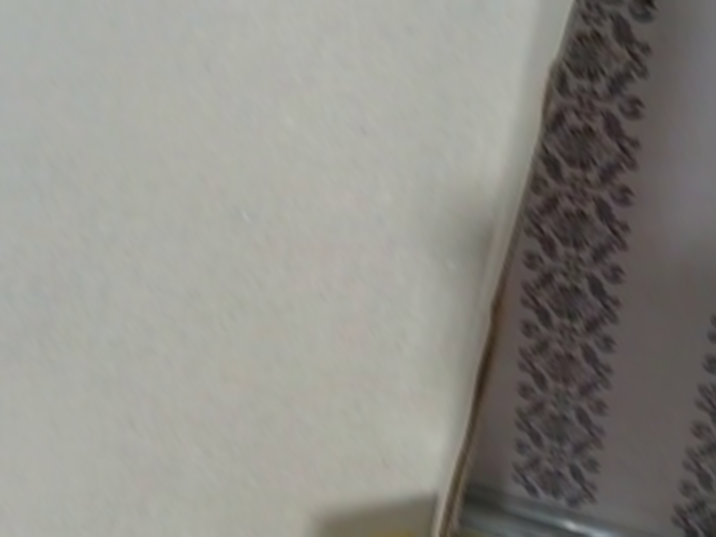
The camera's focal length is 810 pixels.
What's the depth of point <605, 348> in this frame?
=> approximately 0.58 meters
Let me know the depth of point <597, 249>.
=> approximately 0.54 meters
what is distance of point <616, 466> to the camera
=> approximately 0.63 meters
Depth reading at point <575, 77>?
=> approximately 0.49 meters
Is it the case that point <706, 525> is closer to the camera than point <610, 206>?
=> no
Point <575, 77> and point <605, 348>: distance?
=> approximately 0.20 meters
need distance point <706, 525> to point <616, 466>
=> approximately 0.08 meters
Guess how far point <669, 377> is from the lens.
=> approximately 0.57 meters
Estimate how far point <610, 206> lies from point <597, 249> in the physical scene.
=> approximately 0.03 meters
